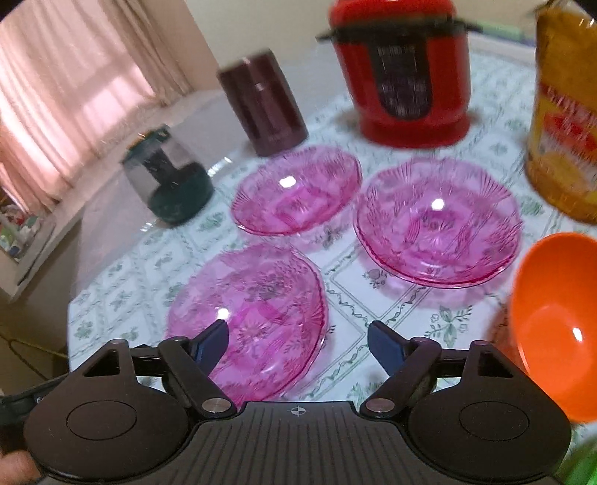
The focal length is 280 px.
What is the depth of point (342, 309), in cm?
26.9
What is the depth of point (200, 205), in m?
0.460
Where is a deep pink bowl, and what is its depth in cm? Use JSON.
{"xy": [299, 189], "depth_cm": 41.2}
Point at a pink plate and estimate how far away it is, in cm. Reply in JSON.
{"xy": [436, 223], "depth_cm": 29.1}
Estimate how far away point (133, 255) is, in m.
0.458
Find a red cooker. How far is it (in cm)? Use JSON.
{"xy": [403, 53], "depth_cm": 26.1}
